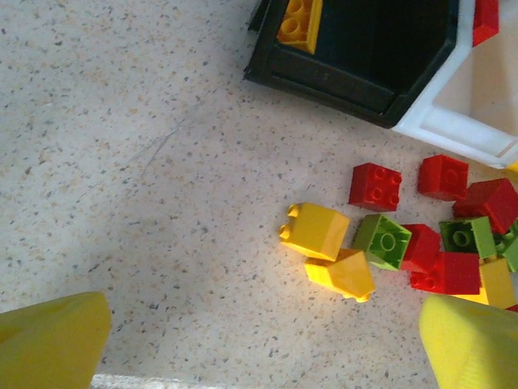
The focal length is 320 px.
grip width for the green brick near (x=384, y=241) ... 3.7 centimeters.
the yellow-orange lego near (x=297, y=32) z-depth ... 21.7 centimeters.
